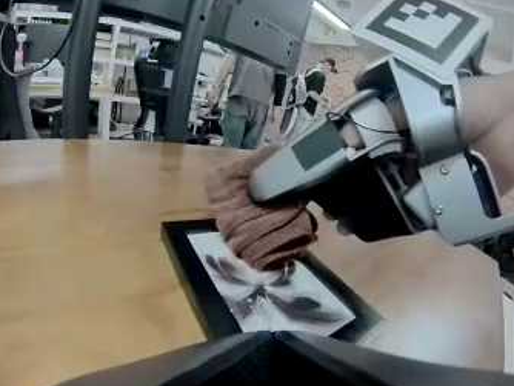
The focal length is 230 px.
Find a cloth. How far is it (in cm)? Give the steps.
Location: (265, 236)
Opposite edges: (232, 161), (286, 261)
Apparent size = √((286 − 232)² + (261 − 161)²) = 114 px
Real size ≈ 8.6 cm
Depth = focal length × real size ÷ apparent size = 230 × 8.6 ÷ 114 = 17.4 cm
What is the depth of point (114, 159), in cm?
30.5
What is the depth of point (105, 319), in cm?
10.8
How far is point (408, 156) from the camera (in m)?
0.132
